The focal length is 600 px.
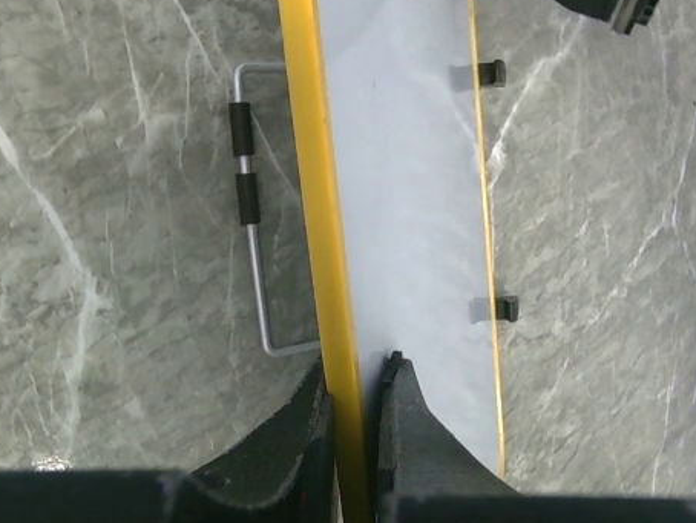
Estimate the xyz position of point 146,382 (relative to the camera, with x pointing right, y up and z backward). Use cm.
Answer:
(-9.9, -6.0, -29.9)

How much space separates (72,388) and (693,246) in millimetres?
513

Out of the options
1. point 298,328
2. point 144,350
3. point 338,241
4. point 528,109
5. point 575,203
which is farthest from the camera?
point 575,203

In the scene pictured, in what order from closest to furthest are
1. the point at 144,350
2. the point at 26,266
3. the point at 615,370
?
the point at 26,266 → the point at 144,350 → the point at 615,370

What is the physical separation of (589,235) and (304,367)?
0.255 m

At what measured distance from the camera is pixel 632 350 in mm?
492

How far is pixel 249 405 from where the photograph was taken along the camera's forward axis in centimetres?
32.6

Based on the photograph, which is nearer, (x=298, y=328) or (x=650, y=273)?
(x=298, y=328)

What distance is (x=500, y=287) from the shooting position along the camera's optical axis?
41.3 cm

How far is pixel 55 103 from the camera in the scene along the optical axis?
27.6 centimetres

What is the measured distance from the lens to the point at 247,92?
12.52 inches

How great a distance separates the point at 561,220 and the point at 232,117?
255 millimetres

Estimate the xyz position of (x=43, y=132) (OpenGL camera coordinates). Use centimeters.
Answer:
(-13.2, 5.6, -27.4)

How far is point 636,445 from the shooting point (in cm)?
50.5

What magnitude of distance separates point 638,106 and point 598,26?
75 mm

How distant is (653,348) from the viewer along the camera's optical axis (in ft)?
1.669

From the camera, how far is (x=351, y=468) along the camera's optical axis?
0.079 meters

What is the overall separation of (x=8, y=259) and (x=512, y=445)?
340 mm

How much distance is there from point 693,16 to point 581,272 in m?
0.255

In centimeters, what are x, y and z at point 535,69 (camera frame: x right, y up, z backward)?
(13.1, 13.3, -41.8)

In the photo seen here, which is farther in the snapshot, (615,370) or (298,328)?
(615,370)

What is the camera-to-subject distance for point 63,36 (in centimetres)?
27.7
